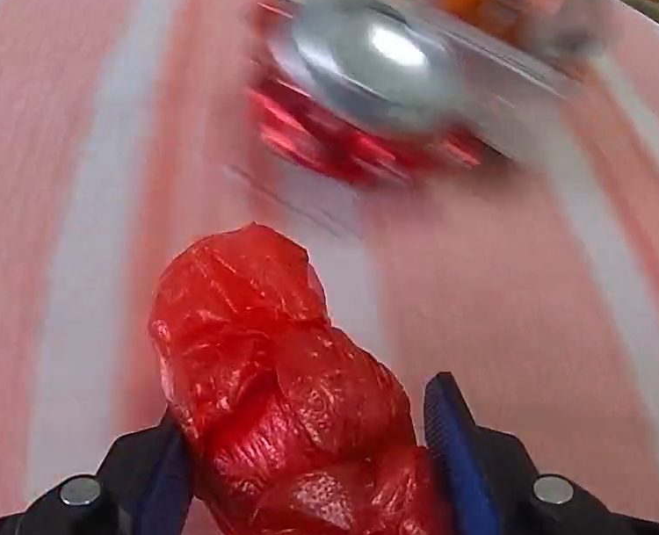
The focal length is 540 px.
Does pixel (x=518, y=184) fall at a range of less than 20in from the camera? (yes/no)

Yes

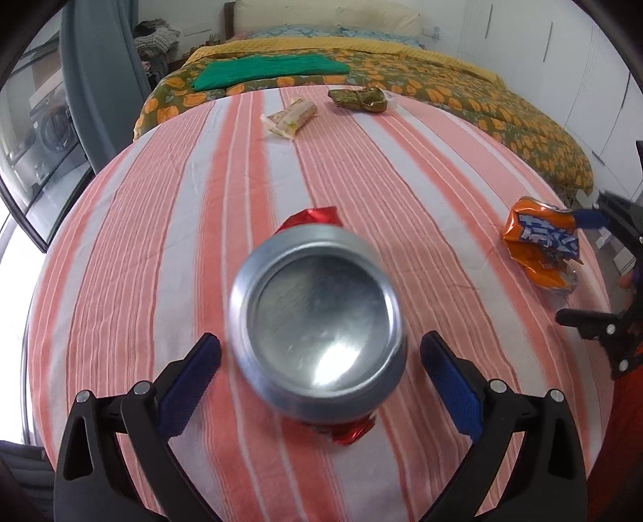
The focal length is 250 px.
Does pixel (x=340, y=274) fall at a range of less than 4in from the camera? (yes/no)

Yes

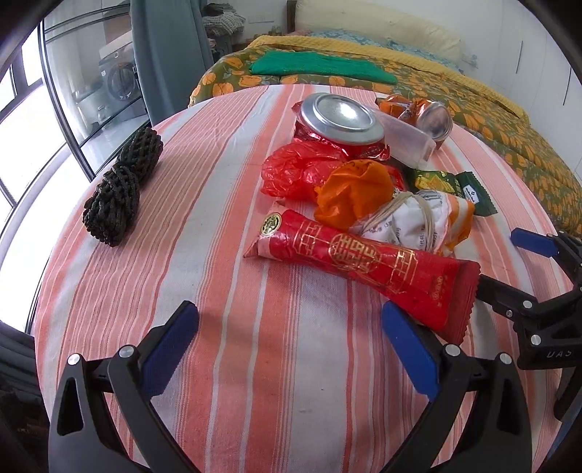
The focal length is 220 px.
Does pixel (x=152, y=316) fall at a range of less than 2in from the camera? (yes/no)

No

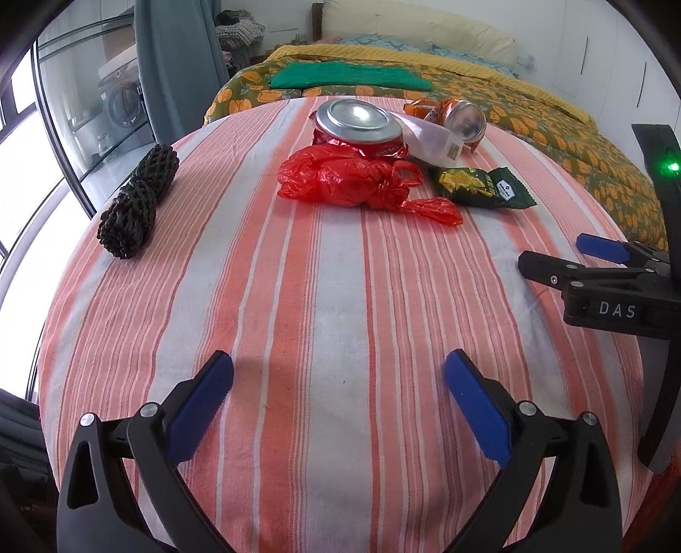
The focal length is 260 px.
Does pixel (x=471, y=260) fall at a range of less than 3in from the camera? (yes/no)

No

